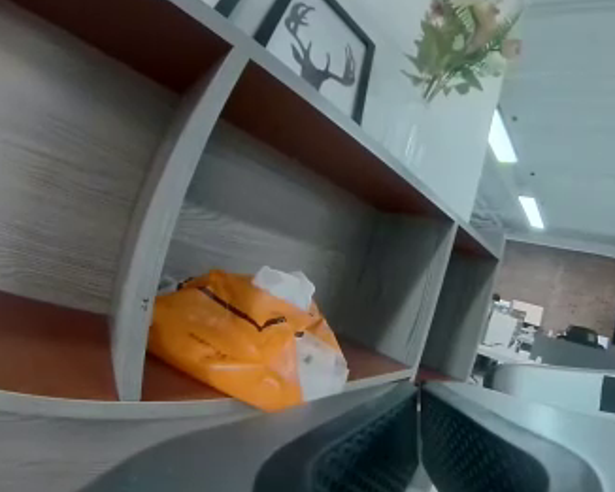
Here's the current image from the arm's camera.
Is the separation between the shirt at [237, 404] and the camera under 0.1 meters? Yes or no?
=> no shirt in view
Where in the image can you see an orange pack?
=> [234, 342]
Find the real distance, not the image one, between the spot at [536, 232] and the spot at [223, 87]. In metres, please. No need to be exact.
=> 4.87 meters
